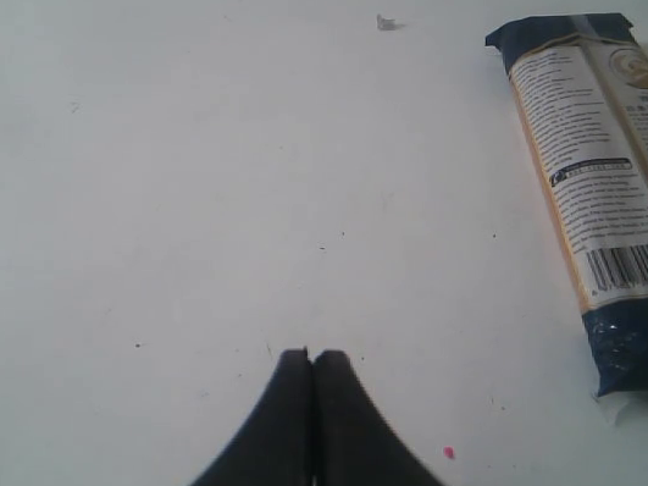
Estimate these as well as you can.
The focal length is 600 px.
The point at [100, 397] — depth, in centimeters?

Approx. 28.2 centimeters.

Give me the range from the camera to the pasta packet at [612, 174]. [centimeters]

Approx. 32.5 centimeters.

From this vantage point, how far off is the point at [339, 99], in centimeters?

Approx. 44.2 centimeters.

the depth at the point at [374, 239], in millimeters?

Approx. 339 millimeters.

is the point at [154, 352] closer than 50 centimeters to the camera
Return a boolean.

True

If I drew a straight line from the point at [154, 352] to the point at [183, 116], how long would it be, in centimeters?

Approx. 20.8 centimeters.

